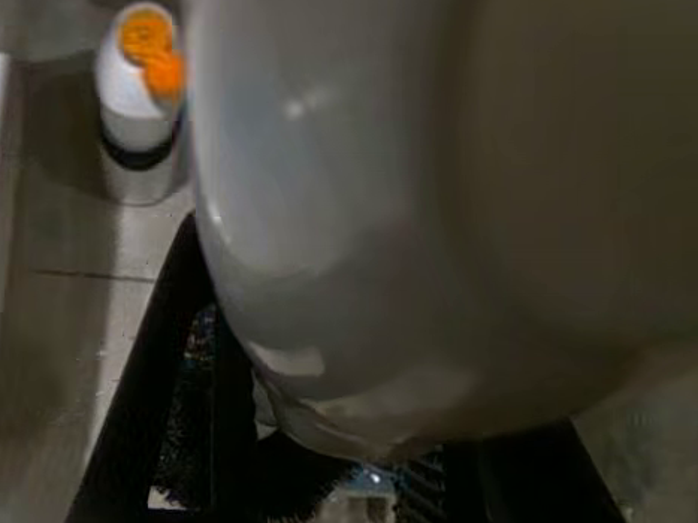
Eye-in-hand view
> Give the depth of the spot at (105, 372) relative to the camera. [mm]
778 mm, roughly.
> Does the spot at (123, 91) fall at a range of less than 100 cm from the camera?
Yes.
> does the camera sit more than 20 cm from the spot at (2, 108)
Yes.
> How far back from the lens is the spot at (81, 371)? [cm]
The camera is 77.5 cm from the spot at (81, 371).
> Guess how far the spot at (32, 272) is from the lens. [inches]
30.9 in.
